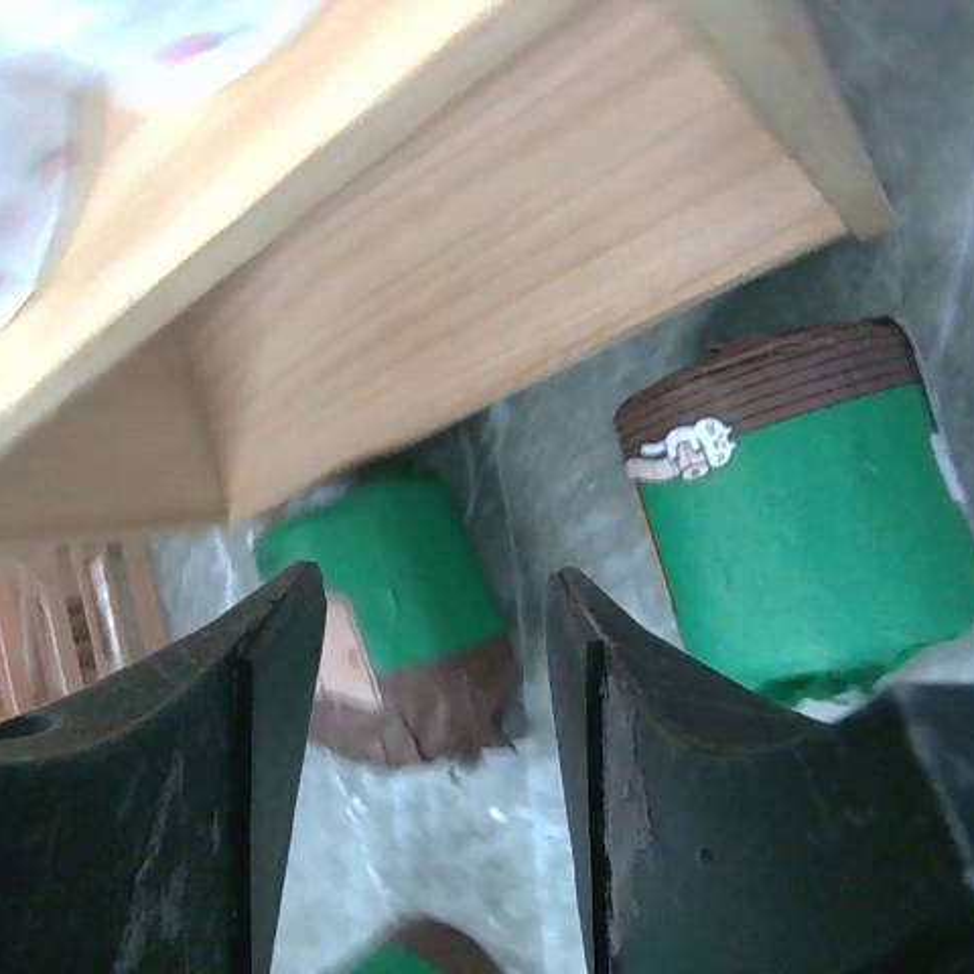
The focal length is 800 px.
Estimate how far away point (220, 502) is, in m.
0.493
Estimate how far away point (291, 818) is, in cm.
12.2
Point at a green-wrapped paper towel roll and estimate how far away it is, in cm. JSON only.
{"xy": [790, 471], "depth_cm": 27.2}
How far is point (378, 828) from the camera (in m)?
0.523
